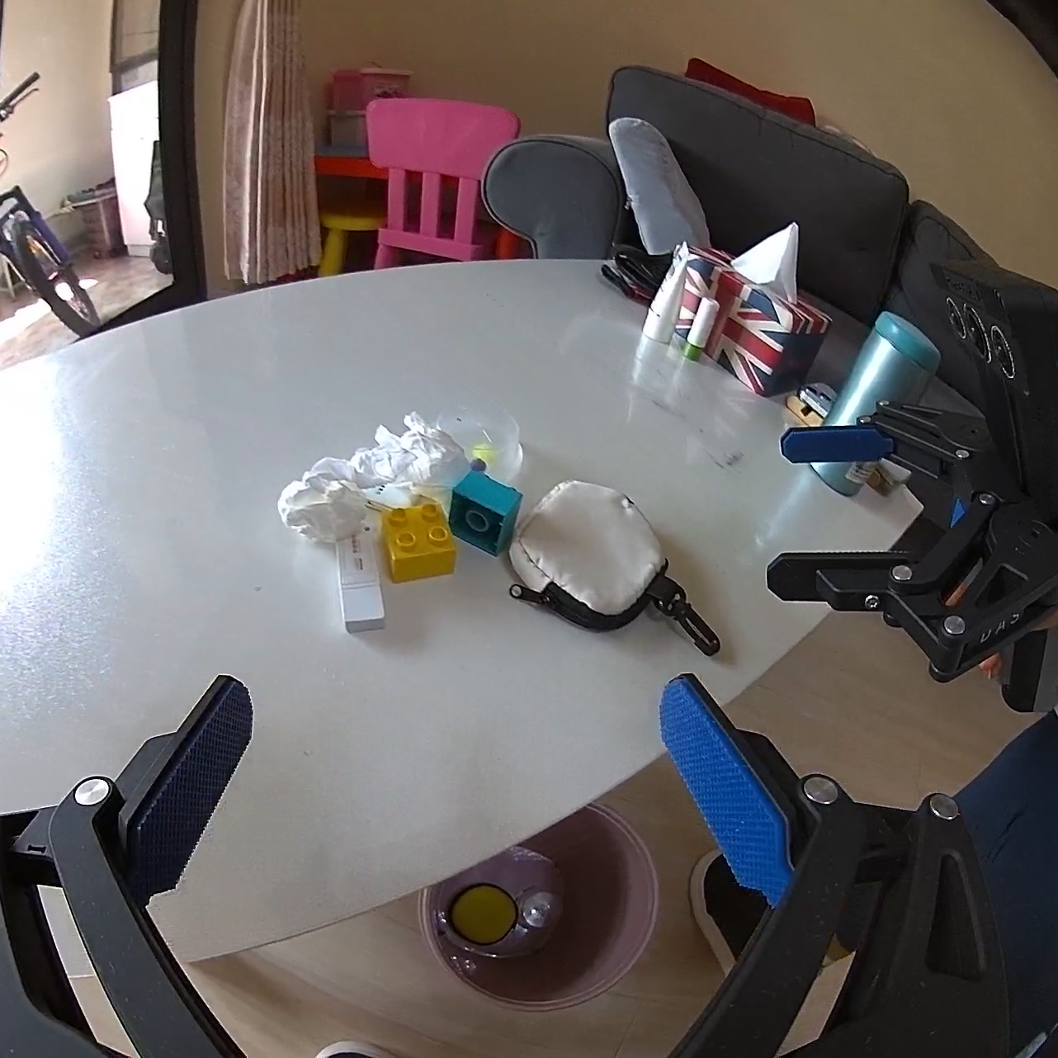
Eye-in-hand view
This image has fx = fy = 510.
**Question:** i need the depth for the worktop
A: 29.9cm
B: 63.3cm
**Answer:** A: 29.9cm

**Question:** i need the depth for the yellow round pouch
A: 32.1cm
B: 47.2cm
**Answer:** B: 47.2cm

**Question:** i need the depth for the teal brick
A: 25.1cm
B: 45.4cm
**Answer:** A: 25.1cm

